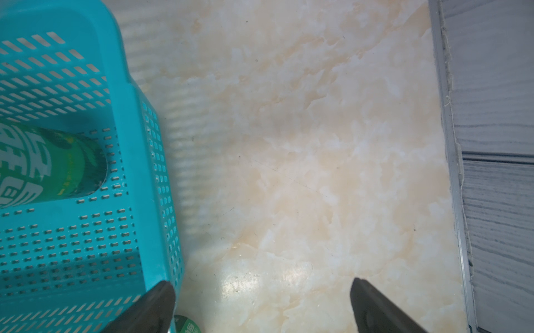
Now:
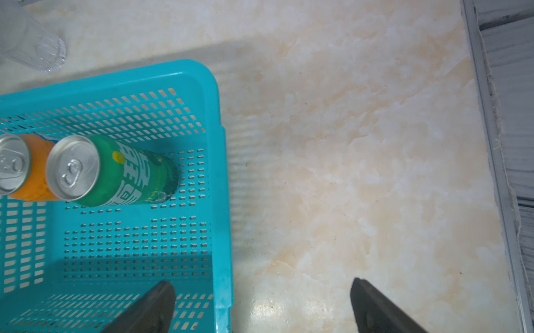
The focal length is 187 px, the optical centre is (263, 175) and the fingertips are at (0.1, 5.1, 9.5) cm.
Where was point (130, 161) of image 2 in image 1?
[7, 144]
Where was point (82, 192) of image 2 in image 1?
out of view
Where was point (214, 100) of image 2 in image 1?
[114, 48]
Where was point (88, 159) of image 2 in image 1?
out of view
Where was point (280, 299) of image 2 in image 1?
[245, 281]
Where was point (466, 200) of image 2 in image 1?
[421, 159]
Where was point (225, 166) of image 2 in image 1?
[143, 142]
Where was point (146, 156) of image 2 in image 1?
[40, 136]
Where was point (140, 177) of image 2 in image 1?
[31, 166]
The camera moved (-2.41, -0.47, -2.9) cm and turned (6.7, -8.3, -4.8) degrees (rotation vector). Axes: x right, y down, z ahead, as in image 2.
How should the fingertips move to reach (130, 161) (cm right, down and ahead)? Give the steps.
Same point in image 1: (7, 144)
Lens distortion: small
With the camera's turn undone = (7, 144) rotated by (-6.7, 8.3, 4.8) degrees = (77, 153)
Shift in x = 77 − 130 = -53 px
Pixels from centre = 77 − 263 = -186 px
Depth = (focal length × move right − pixels from centre × move ahead) / shift = (187 × (-2.41) − (-186) × (-2.9)) / (-53) = (-450.67 − 539.4) / (-53) = -990.07 / (-53) = 18.7 cm
Right of the camera = (x − centre x) × depth / focal length = (130 − 263) × 18.7 / 187 = -13.3 cm
Down from the camera = (y − centre y) × depth / focal length = (161 − 175) × 18.7 / 187 = -1.4 cm
From the fingertips = (right, down, depth) − fingertips = (-13.3, -1.4, 18.7) − (0.1, 5.1, 9.5) = (-13.4, -6.5, 9.2) cm
Is that point where the fingertips would close? no
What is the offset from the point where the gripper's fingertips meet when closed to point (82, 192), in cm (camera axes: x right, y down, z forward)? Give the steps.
Same point in image 1: out of view, so can't triangulate
Depth ≈ 16.3 cm
Right of the camera ≈ -15.8 cm
Down from the camera ≈ 1.3 cm
From the fingertips = (right, down, depth) − fingertips = (-15.8, 1.3, 16.3) − (0.1, 5.1, 9.5) = (-15.9, -3.8, 6.8) cm
Is that point where the fingertips would close? no
